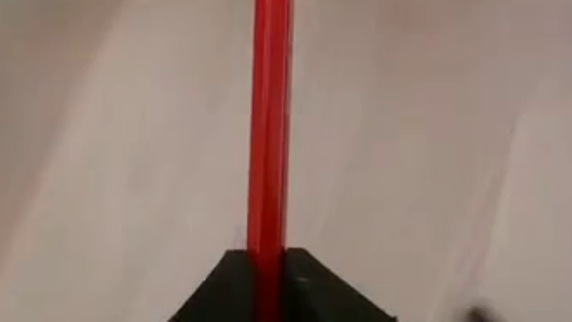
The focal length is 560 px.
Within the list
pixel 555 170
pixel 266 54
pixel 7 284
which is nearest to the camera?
pixel 266 54

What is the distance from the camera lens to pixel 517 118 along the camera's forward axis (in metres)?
0.191

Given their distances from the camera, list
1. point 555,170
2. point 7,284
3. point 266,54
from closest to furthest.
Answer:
point 266,54 < point 7,284 < point 555,170

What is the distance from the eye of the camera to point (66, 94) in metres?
0.188

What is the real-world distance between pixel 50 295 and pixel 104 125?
0.058 metres

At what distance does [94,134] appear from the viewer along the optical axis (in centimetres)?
18.3

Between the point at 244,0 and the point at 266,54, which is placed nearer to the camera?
the point at 266,54

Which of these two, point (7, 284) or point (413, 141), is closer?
point (7, 284)

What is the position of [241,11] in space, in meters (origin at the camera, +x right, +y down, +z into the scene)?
(-0.017, -0.053, 0.202)

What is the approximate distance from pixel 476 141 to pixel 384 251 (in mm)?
47

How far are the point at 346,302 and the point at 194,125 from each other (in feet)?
0.377

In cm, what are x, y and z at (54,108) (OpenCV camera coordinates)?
(-8.0, -1.8, 18.6)

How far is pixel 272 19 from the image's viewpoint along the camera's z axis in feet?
0.334

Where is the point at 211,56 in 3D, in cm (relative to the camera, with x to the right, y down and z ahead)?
(-2.6, -3.6, 19.5)

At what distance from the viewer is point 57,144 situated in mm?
182

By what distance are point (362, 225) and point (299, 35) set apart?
2.75 inches

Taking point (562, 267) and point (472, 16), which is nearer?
point (562, 267)

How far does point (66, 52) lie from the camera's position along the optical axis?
0.635ft

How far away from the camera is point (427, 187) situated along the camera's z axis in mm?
182

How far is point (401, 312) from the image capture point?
168 mm

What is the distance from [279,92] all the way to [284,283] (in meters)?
0.034

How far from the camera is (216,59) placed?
7.66 inches

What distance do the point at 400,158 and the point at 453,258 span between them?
35 millimetres
